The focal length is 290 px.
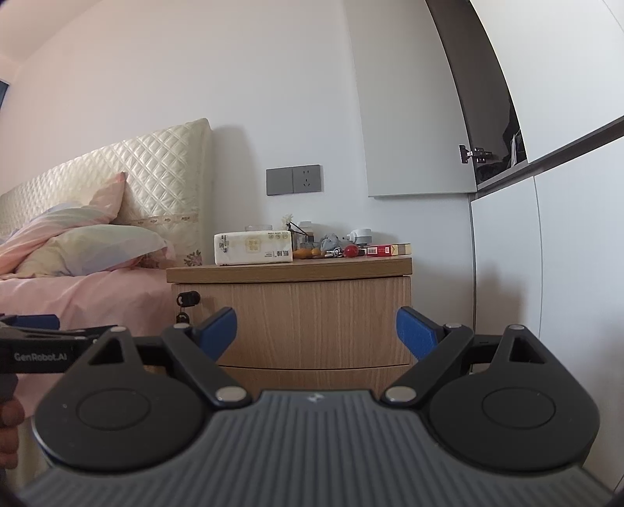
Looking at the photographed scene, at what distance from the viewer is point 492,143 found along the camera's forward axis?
76.5 centimetres

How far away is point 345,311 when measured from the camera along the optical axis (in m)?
0.41

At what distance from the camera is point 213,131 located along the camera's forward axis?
0.90 meters

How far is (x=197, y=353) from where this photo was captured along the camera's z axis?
0.07m

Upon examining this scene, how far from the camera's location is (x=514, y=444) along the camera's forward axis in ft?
0.11

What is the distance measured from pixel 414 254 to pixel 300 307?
1.680 ft

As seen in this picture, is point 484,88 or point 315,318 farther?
point 484,88

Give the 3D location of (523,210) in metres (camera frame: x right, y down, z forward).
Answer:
(0.440, -0.067, 0.499)

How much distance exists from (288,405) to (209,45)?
49.62 inches

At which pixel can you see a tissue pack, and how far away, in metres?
(254, 247), 0.474 metres

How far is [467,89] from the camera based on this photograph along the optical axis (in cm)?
77.5

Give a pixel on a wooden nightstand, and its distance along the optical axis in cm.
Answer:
(312, 312), 41.6 cm

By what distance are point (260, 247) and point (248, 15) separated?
3.410 ft

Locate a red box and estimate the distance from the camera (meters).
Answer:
[380,249], 0.548 meters

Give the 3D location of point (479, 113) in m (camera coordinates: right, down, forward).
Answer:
(0.531, -0.418, 0.770)

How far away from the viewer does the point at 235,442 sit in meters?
0.04

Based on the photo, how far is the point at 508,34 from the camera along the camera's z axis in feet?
1.25

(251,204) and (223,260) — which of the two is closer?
(223,260)

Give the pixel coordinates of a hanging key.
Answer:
(183, 318)

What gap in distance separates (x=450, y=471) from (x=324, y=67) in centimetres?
104.1
